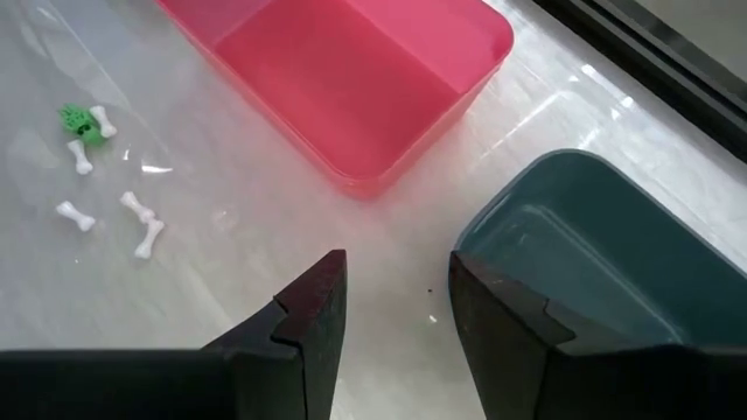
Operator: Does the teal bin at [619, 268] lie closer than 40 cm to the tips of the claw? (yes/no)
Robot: Yes
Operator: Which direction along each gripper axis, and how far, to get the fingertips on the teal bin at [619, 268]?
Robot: 13.6 cm right, then 5.7 cm down, then 10.1 cm forward
